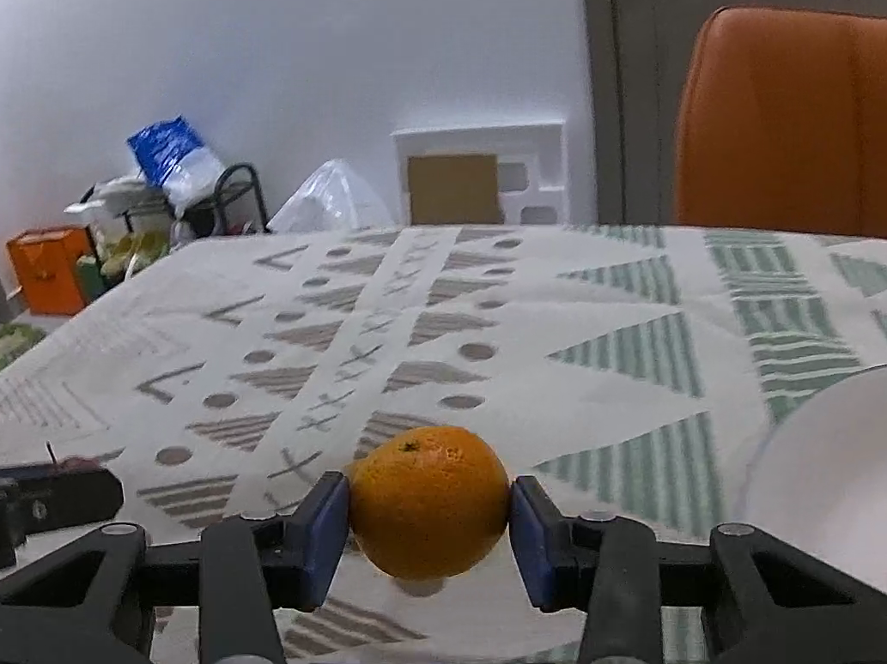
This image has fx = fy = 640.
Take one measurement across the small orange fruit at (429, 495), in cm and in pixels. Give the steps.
True size: about 3.2 cm
Edge pixels: (429, 427), (429, 579)
Size in the image = 579 - 427 = 152 px
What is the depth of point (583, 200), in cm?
166.4
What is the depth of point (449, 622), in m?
0.20
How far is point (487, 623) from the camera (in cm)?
19.4
